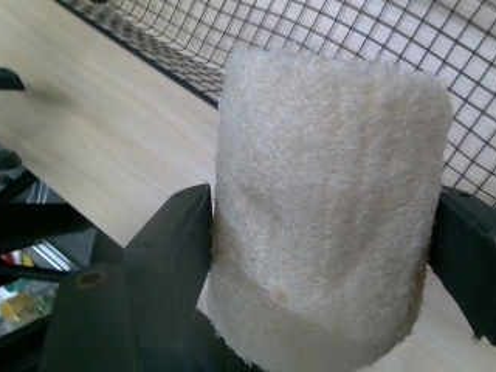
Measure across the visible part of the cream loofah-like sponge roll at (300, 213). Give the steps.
True span ≈ 5.5 cm
Opposite edges: (215, 202), (432, 231)
Apparent span = √((432 − 215)² + (231 − 202)²) = 219 px
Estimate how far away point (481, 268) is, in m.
0.073
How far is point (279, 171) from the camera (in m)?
0.071
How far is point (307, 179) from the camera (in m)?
0.070
